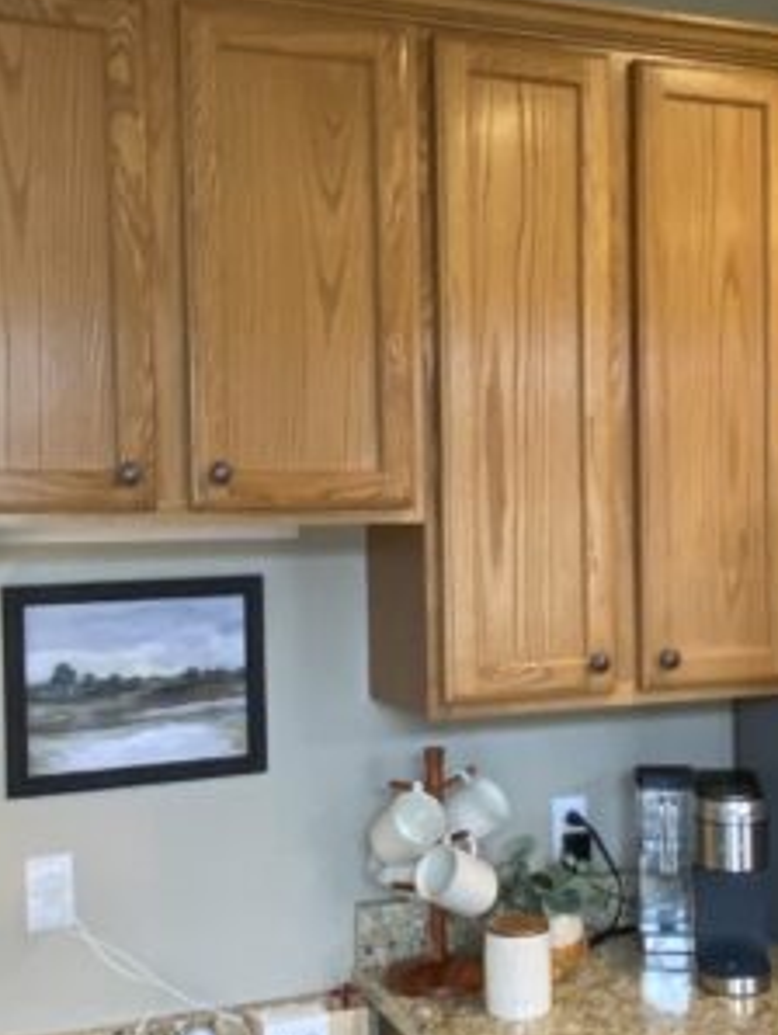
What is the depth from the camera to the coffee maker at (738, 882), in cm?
240.2
